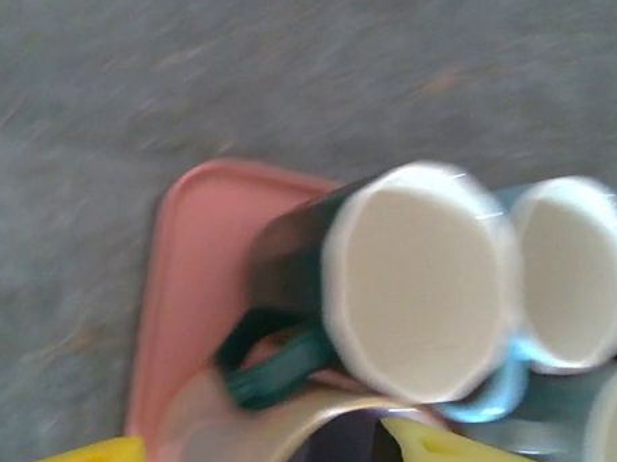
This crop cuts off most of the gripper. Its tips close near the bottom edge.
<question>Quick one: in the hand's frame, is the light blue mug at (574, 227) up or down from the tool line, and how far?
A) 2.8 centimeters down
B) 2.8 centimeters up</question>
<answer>A</answer>
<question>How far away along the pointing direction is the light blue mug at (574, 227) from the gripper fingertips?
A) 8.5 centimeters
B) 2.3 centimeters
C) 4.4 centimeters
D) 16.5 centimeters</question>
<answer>D</answer>
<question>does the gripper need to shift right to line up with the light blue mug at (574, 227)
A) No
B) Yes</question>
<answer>B</answer>
